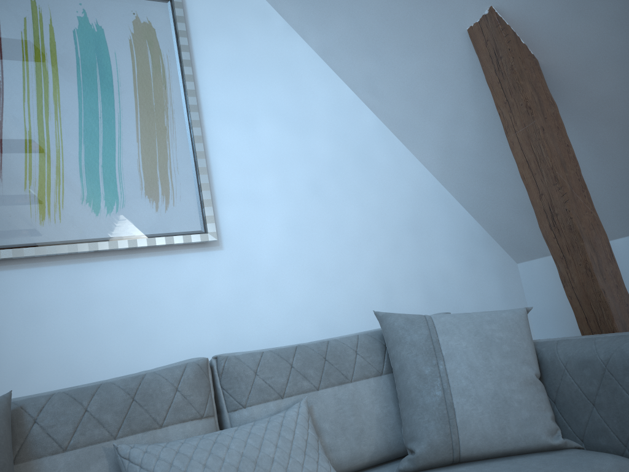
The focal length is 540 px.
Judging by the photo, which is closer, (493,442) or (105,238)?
(493,442)

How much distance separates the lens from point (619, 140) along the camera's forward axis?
2.19 metres

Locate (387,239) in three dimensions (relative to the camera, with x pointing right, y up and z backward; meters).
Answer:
(0.37, -0.02, -2.73)

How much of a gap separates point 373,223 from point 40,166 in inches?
59.0

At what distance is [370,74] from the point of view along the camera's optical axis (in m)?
2.70

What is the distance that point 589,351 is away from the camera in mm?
1592

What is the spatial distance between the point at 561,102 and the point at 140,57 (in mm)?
1773

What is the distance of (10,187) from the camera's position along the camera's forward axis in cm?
200

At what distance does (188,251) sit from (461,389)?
48.7 inches

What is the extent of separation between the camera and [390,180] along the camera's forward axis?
9.28ft

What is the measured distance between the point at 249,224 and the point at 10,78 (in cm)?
109

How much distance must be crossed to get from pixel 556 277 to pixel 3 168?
2.61 metres

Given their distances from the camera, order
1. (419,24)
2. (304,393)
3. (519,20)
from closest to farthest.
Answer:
(304,393) < (519,20) < (419,24)

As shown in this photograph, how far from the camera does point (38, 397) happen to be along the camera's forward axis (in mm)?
1399

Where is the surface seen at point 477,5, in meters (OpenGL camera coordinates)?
(0.64, 0.90, -2.12)

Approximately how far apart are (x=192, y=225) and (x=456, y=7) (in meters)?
1.39

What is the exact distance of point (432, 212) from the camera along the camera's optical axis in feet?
9.52

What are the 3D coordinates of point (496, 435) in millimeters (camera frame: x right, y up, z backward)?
(506, -555, -1517)

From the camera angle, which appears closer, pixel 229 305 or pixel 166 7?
pixel 229 305

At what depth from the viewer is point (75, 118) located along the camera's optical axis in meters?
2.16

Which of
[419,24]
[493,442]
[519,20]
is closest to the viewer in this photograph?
[493,442]

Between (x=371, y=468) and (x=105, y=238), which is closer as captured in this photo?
(x=371, y=468)

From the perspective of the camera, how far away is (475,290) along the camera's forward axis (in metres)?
2.91
